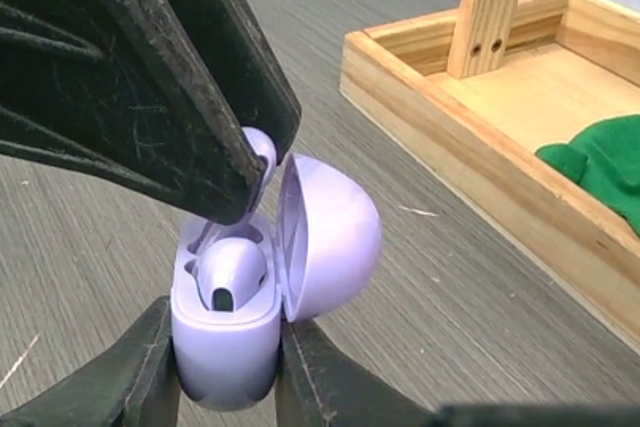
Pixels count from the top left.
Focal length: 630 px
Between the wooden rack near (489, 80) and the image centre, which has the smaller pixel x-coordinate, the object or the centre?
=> the centre
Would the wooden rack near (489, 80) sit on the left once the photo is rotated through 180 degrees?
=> yes
